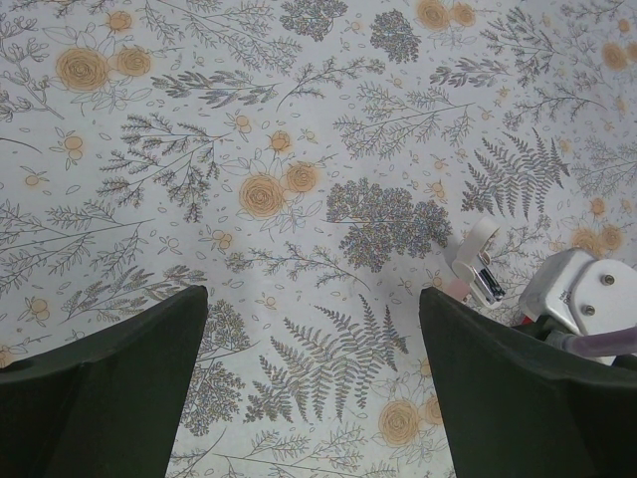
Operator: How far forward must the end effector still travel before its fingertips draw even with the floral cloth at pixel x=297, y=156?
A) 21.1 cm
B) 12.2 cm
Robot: A
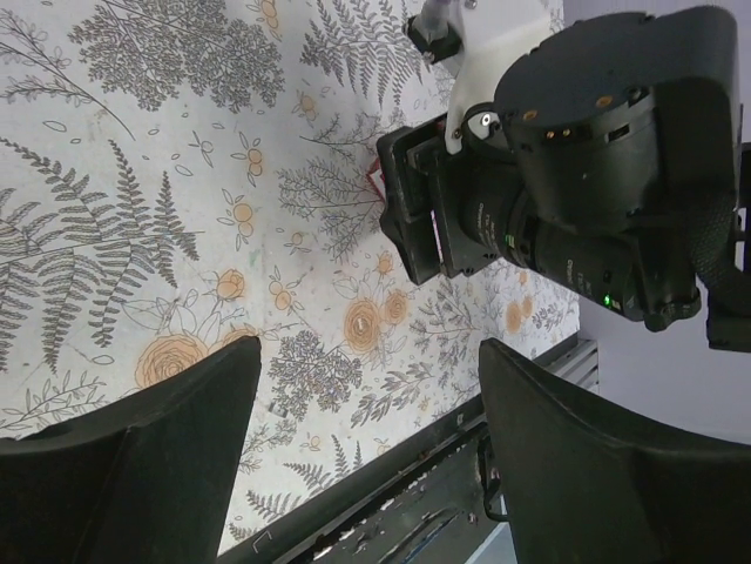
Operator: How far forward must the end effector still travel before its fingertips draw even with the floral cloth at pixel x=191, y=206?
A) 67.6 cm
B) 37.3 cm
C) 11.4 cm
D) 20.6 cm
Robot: C
